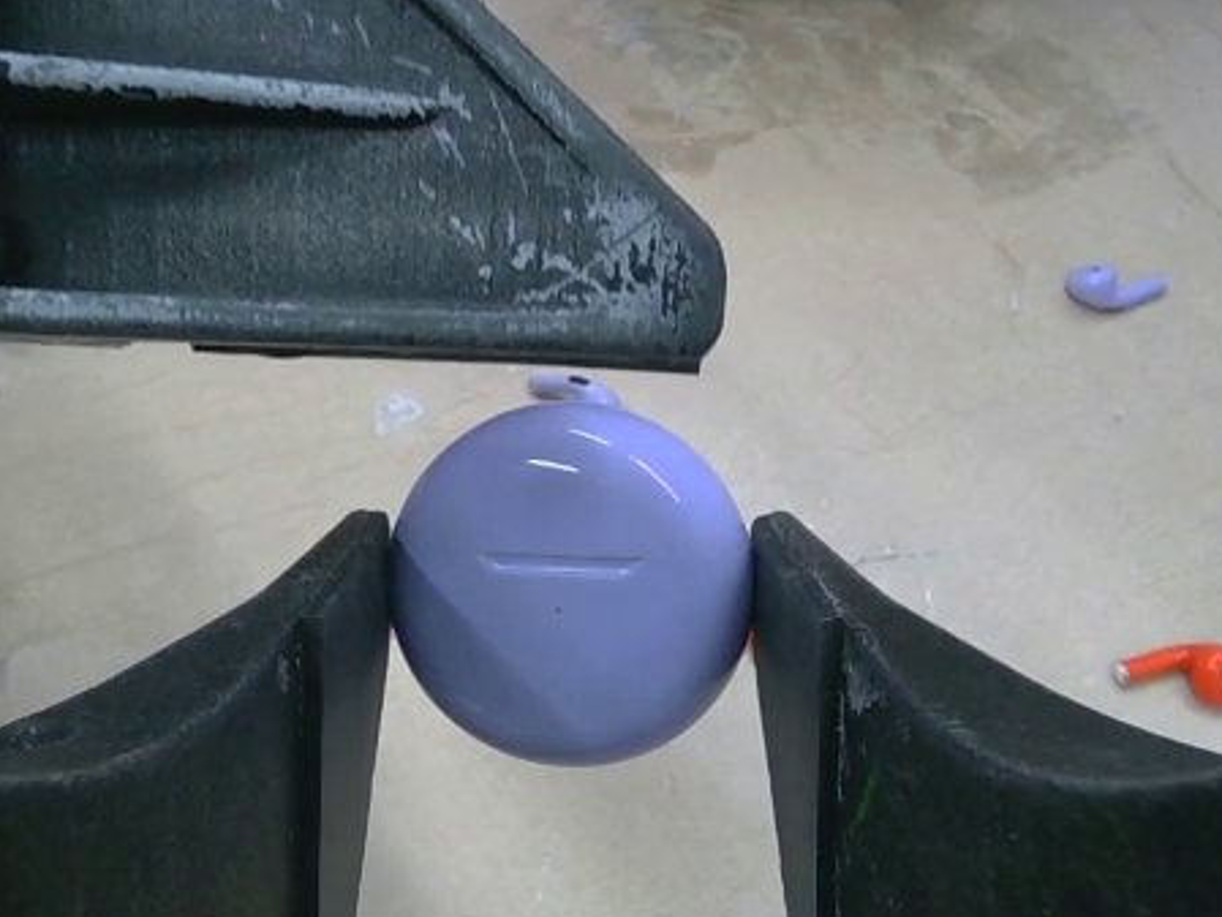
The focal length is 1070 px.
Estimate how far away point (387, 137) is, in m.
0.106
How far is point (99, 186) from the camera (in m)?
0.106
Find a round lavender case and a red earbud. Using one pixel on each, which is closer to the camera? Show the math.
Round lavender case: pixel (572, 548), depth ≈ 13.3 cm
Red earbud: pixel (1212, 668), depth ≈ 28.2 cm
Compare the depths: 13.3 < 28.2
Answer: round lavender case
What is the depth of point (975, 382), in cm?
34.9
